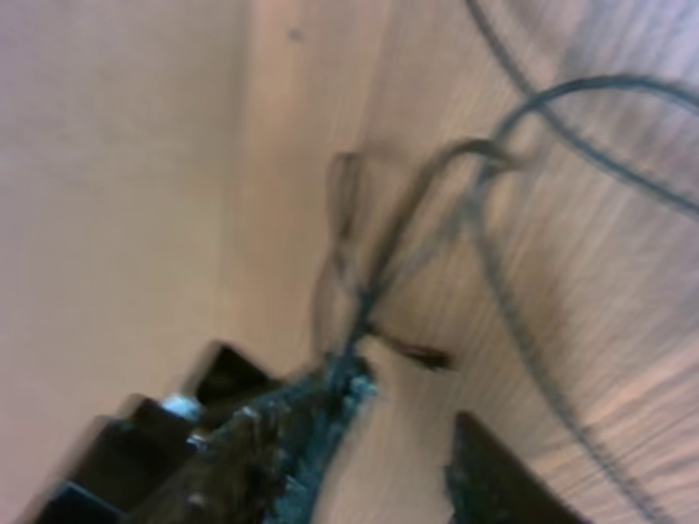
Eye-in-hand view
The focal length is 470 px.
What distance is point (395, 157) from the camera at (centimetres)? A rough figure will do.

30

Next: point (559, 371) or point (53, 162), which is closer to the camera?

point (559, 371)

How far is point (460, 216) from me, looking through this camera (centimetres)? A rough figure will do.

27

